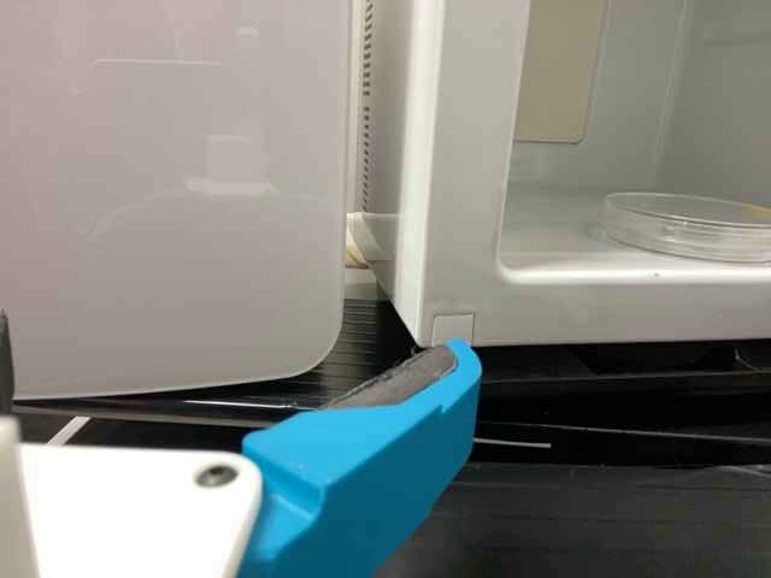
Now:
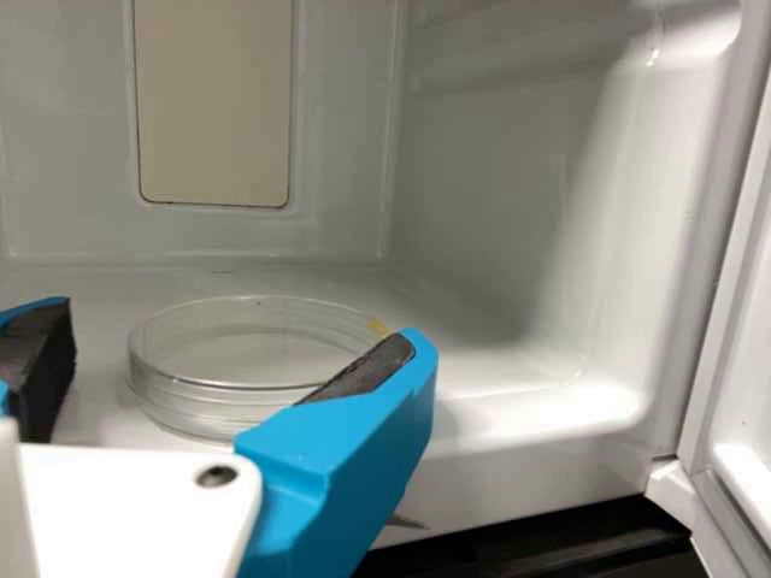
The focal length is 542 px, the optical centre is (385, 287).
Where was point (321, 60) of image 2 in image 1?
[628, 46]
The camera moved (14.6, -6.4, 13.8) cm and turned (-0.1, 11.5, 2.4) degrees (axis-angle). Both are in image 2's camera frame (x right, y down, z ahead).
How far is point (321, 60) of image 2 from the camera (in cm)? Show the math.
Match in image 1: (628, 46)
Lens distortion: small
Without the rotation = (628, 46) rotated by (0.1, -11.5, -2.4) degrees = (497, 53)
Disparity in x = 497 − 321 = 176 px
Pixels from centre = 497 − 385 = 112 px
Depth = (focal length × move right − pixels from centre × move ahead) / disparity = (542 × 14.6 − 112 × 13.8) / 176 = (7913.2 − 1545.6) / 176 = 6367.6 / 176 = 36.2 cm
